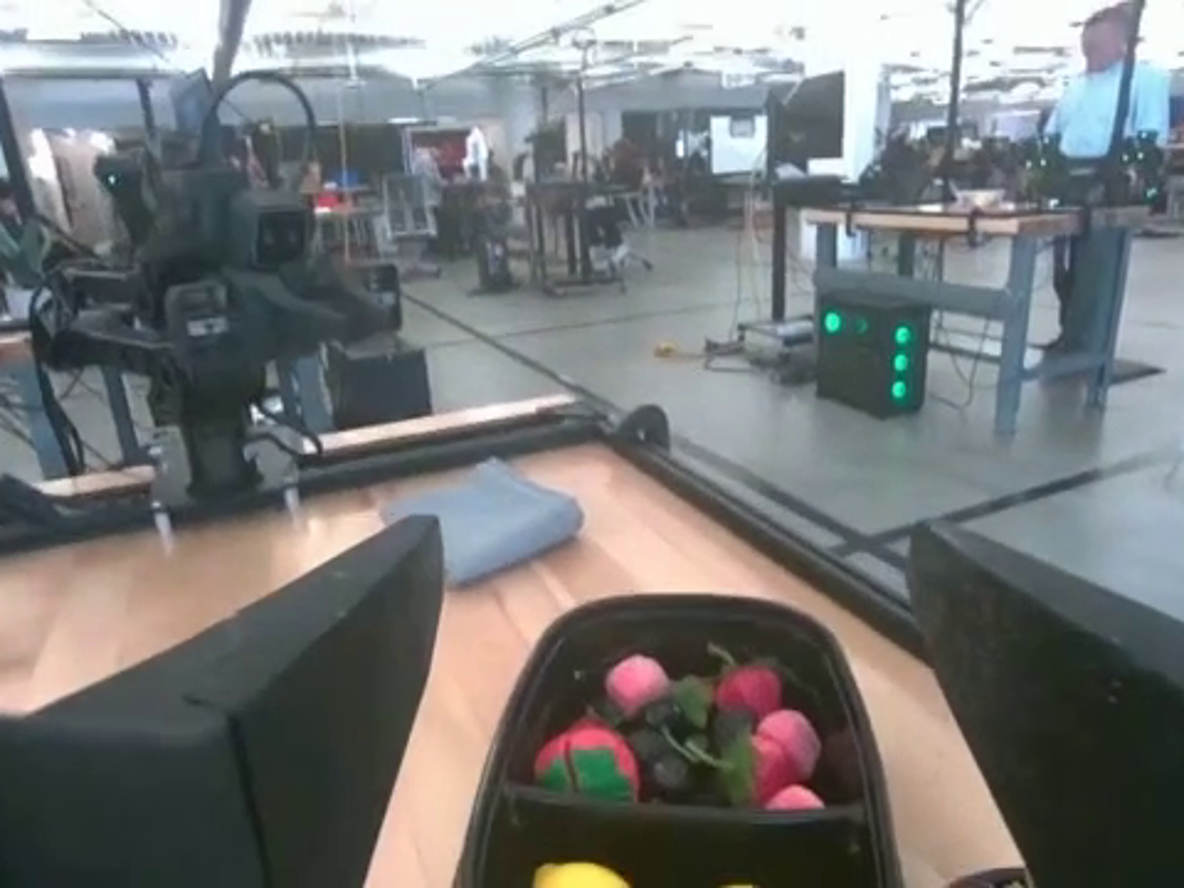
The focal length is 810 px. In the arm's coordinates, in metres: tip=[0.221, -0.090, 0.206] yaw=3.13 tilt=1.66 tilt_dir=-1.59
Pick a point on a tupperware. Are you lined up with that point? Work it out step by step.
Tupperware: pixel (674, 647)
Spot straight below the gripper: below the image
Gap right in the image ≈ 0.023 m
Gap up in the image ≈ 0.290 m
Image right, in the arm's axes = (cos(yaw), sin(yaw)) = (cos(3.13), sin(3.13)) = (-1.000, 0.012)
Image up, in the arm's axes = (-sin(yaw), cos(yaw)) = (-0.012, -1.000)
Move = gap right · image right + gap up · image up = 0.023 · (-1.000, 0.012) + 0.290 · (-0.012, -1.000) = (-0.026, -0.290) m
Goal = tip + move = (0.221, -0.090) + (-0.026, -0.290) = (0.195, -0.380) m
Distance to move = √((-0.026)² + (-0.290)²) = 0.291 m
Lined up (within 0.02 m)? 0.291 ≥ 0.02, so no
